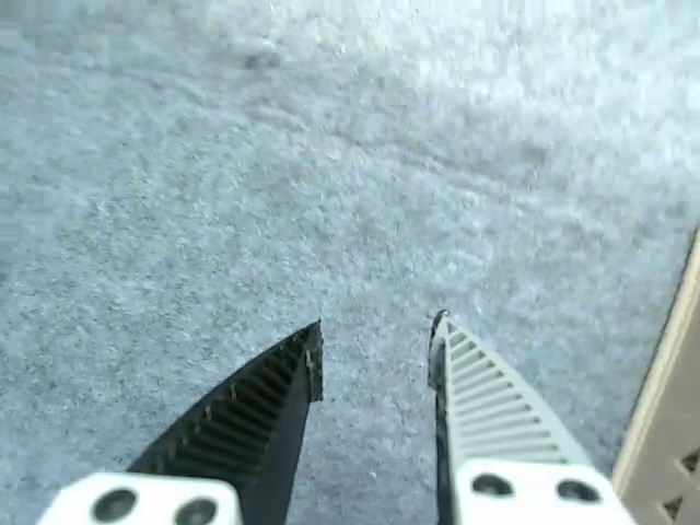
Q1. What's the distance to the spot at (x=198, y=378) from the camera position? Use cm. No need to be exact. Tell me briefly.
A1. Estimated at 20 cm.

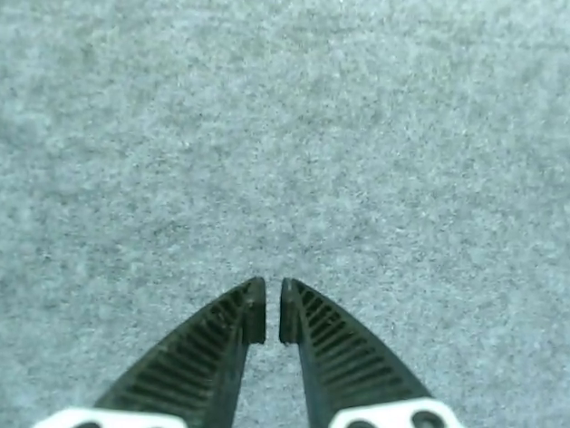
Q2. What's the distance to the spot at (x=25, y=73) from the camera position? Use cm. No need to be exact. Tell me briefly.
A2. Estimated at 16 cm.

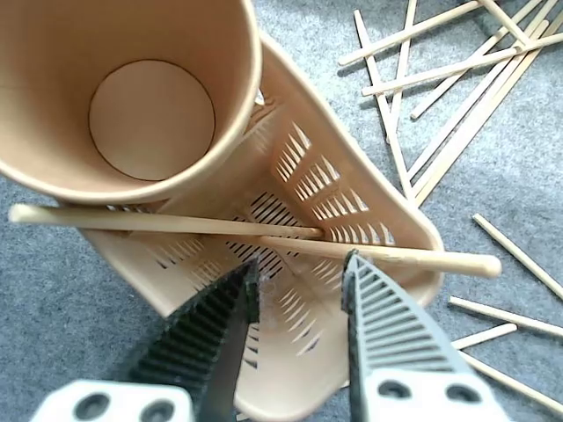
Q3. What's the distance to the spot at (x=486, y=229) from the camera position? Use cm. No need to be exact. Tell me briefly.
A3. Estimated at 27 cm.

